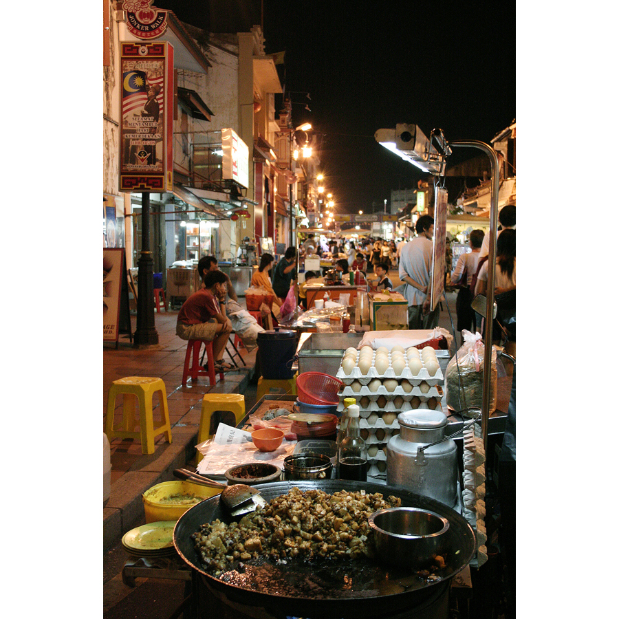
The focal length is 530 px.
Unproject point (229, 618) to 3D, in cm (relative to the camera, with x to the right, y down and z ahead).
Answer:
(-26, 101, 172)

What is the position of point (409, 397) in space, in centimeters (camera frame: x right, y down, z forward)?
(52, 46, 276)

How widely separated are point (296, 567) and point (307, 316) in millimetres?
6349

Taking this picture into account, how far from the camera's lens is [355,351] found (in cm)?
309

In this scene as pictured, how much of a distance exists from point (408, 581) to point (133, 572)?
1.23 metres

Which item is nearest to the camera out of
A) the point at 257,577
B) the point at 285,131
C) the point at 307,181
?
the point at 257,577

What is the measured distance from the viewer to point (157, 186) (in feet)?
30.6

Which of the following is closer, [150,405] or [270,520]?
[270,520]

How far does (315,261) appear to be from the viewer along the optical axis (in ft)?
50.9

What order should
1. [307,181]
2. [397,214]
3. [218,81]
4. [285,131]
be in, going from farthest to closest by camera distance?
1. [397,214]
2. [307,181]
3. [285,131]
4. [218,81]

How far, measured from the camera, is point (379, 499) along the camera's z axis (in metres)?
2.09

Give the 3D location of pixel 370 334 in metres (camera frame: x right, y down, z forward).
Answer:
(0.48, 0.20, 4.14)

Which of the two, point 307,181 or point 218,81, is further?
point 307,181

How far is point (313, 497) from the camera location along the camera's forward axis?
2143mm

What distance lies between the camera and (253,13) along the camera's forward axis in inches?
1159

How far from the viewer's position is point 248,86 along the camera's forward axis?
2698cm

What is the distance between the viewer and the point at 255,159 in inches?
1148

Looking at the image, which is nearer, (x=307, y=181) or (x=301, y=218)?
(x=301, y=218)

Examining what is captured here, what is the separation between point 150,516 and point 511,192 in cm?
1349

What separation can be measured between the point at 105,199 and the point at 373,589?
11621mm

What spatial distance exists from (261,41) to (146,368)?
85.8 ft

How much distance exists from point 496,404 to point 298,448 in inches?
45.9

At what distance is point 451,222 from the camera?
22.0 m
